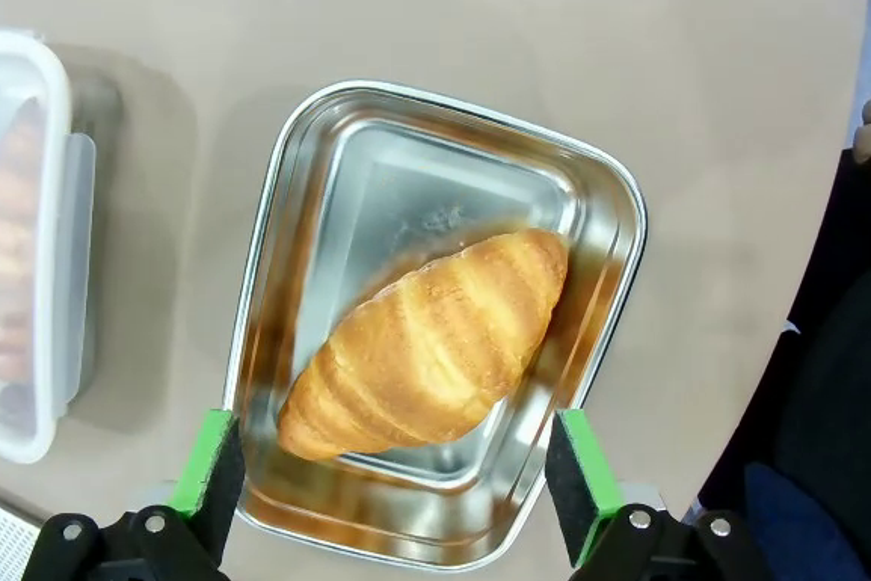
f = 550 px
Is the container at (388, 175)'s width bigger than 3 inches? yes
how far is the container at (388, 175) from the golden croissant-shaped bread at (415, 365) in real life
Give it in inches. 3 inches
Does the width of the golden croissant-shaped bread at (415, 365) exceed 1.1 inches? yes
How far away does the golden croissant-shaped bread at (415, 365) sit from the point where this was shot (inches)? 8 inches
